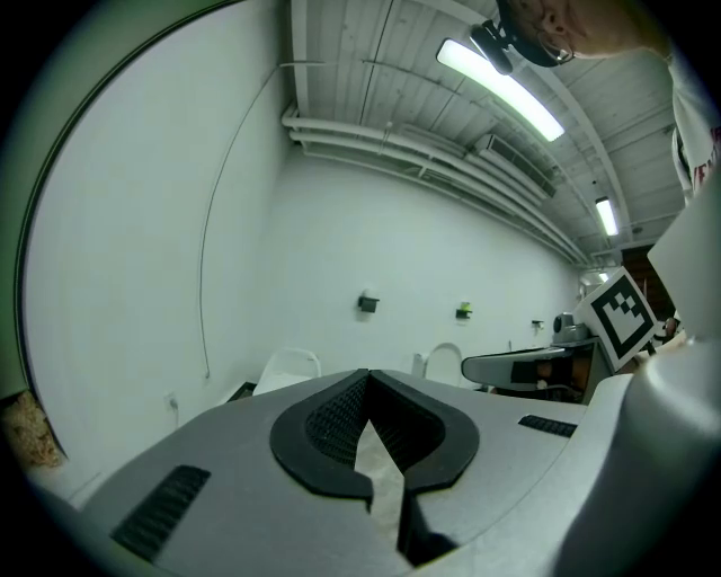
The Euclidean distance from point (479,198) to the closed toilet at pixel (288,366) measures 2.80m.
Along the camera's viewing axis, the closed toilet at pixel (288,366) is 1.15m out.
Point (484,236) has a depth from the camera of 1.92m.
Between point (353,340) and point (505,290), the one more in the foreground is point (353,340).
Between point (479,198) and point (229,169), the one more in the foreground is point (229,169).
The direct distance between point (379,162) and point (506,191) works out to 1.48m.
